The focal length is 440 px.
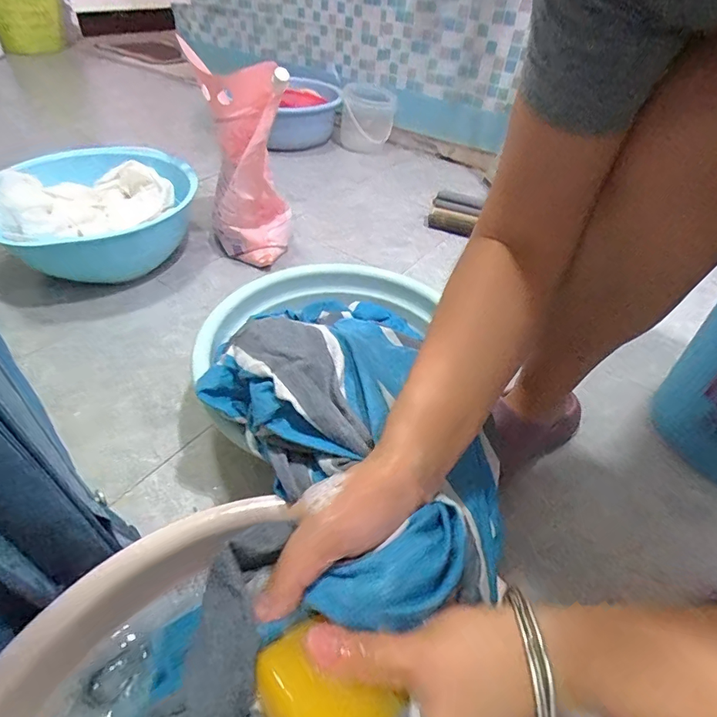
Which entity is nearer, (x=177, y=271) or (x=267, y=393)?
(x=267, y=393)

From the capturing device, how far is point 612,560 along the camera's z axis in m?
0.486

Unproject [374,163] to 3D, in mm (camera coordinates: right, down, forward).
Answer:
(45, -553, 1246)

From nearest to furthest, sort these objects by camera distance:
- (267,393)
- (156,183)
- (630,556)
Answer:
(267,393) → (630,556) → (156,183)

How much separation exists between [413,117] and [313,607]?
1.375m

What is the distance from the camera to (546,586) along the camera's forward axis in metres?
0.459

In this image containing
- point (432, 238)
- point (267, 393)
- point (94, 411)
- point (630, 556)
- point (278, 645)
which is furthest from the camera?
point (432, 238)

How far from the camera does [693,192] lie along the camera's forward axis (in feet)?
0.906

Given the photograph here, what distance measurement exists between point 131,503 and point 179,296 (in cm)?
39.5

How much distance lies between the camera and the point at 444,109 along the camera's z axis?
1228 millimetres

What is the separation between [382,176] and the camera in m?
1.182

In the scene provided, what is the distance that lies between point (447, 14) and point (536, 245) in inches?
42.68

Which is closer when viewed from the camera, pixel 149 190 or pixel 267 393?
pixel 267 393

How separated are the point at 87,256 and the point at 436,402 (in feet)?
2.179

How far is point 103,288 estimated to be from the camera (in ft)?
2.557

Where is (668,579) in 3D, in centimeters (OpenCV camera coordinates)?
(33.5, 23.8, 47.4)

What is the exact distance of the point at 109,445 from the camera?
552 millimetres

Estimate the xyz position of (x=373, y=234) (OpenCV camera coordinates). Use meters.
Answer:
(0.033, -0.270, 0.959)

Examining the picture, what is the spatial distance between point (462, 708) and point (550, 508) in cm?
37.3

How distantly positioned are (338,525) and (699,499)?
549mm

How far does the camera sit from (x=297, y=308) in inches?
24.20

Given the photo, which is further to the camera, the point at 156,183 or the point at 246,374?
the point at 156,183

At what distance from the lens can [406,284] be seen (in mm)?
637
